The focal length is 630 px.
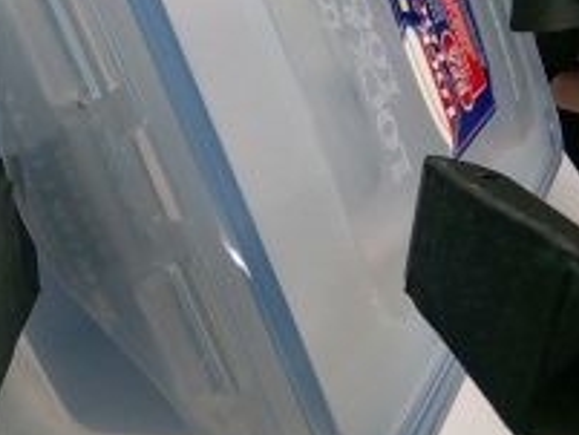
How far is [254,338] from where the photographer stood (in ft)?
0.262

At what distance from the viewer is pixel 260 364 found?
0.082 metres

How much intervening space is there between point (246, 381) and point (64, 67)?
0.153 ft

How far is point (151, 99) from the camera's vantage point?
7.1cm

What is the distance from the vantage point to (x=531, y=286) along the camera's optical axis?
8.5 centimetres

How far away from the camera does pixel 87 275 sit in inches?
3.44

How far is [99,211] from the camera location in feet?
0.263

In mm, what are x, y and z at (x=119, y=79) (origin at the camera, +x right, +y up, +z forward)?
(-20, 16, 71)

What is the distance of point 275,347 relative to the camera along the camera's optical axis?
3.16 inches

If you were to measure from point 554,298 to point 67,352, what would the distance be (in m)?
0.086

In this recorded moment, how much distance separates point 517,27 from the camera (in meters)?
0.208

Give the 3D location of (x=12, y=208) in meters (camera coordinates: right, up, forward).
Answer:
(-0.040, 0.001, 0.087)

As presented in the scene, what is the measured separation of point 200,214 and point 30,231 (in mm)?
33

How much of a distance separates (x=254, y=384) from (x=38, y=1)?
55 mm

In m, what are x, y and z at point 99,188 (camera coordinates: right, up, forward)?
(-0.025, 0.004, 0.078)

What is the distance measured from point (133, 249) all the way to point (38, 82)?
2.5 cm

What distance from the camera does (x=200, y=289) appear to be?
0.079 metres
